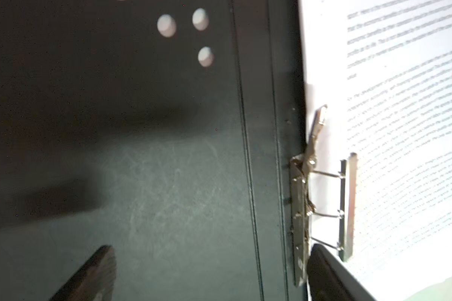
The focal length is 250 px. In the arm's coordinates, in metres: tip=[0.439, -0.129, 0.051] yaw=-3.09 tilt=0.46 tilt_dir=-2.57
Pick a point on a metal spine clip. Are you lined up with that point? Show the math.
Metal spine clip: pixel (348, 202)
Spot straight below the gripper: (175, 212)
Gap right in the image ~ 0.094 m
Gap up in the image ~ -0.004 m
Image right, in the arm's axes = (cos(yaw), sin(yaw)) = (cos(-3.09), sin(-3.09)) = (-0.999, -0.052)
Image up, in the arm's axes = (-sin(yaw), cos(yaw)) = (0.052, -0.999)
Move = gap right * image right + gap up * image up = 0.094 * (-0.999, -0.052) + (-0.004) * (0.052, -0.999) = (-0.094, -0.001) m
Goal = tip + move = (0.439, -0.129) + (-0.094, -0.001) = (0.345, -0.130) m
Length of the move = sqrt((-0.094)**2 + (-0.001)**2) = 0.094 m
Lined up (within 0.02 m)? 0.094 >= 0.02, so no
